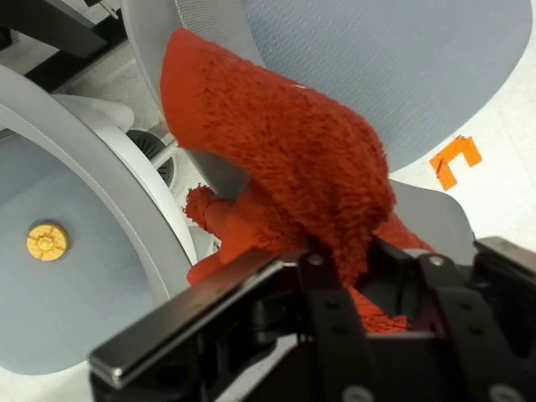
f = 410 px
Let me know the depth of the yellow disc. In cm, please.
Roughly 77.7 cm.
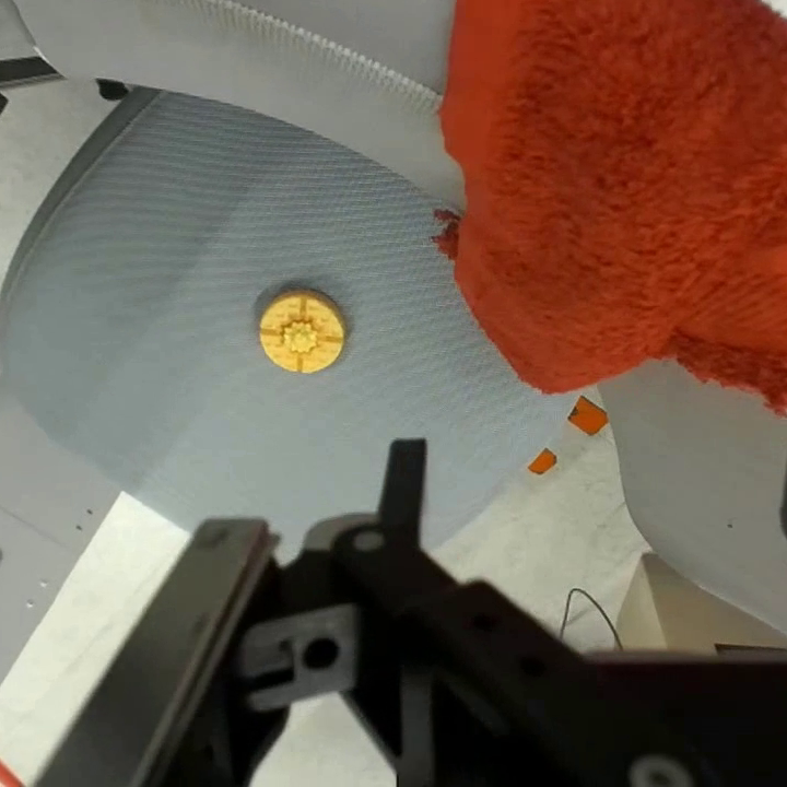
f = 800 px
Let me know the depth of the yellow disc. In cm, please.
Roughly 67.1 cm.
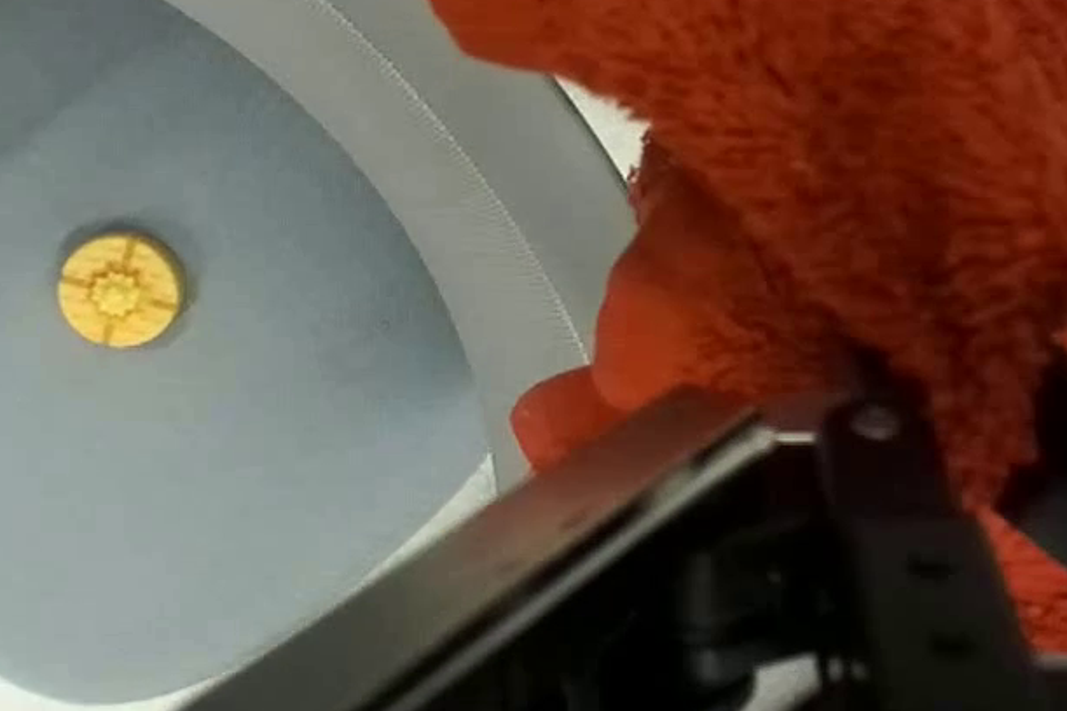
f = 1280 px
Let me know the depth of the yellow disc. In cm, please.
Roughly 79.1 cm.
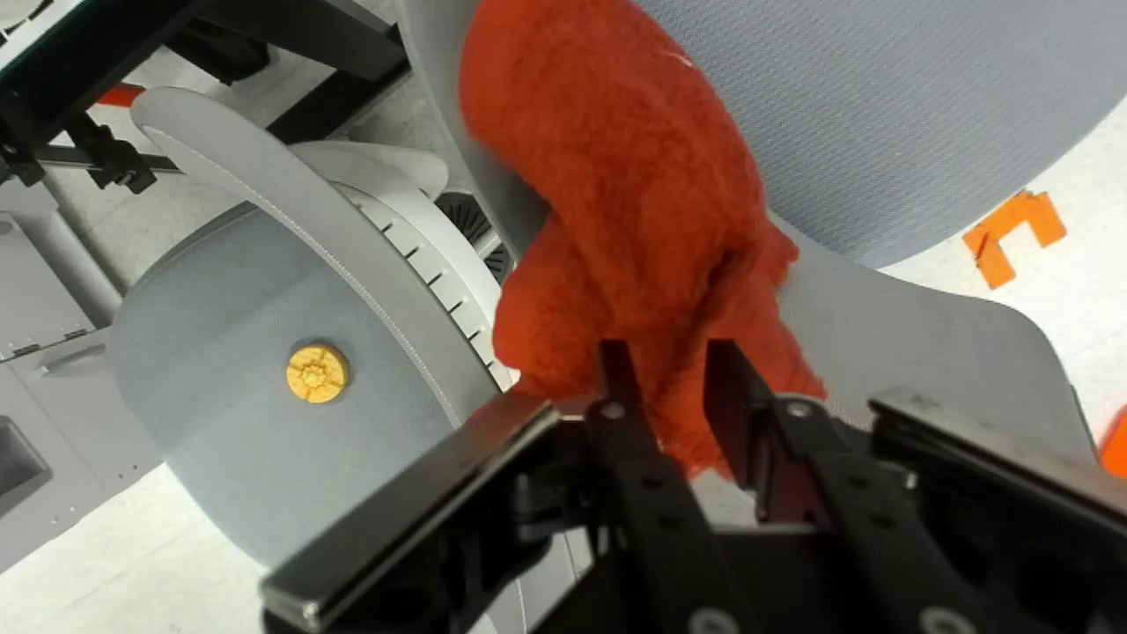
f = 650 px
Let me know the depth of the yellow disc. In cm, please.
Roughly 77.9 cm.
